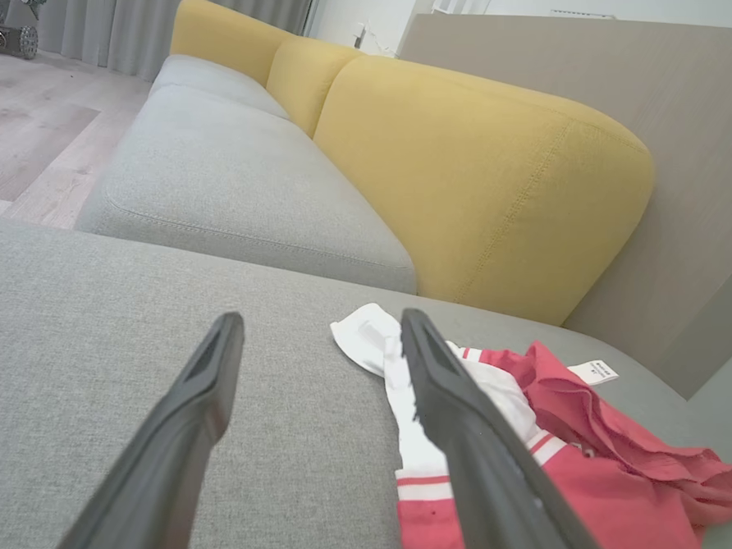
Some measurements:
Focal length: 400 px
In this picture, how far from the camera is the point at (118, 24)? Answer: 280.0 cm
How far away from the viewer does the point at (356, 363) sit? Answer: 33.2 cm
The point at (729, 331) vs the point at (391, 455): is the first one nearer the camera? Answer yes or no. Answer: no
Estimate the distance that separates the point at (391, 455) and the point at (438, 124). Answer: 75.3 cm
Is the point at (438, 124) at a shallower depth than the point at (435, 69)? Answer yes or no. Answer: yes
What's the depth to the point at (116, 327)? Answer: 26.4 cm
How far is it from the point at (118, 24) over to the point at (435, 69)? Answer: 299.5 cm
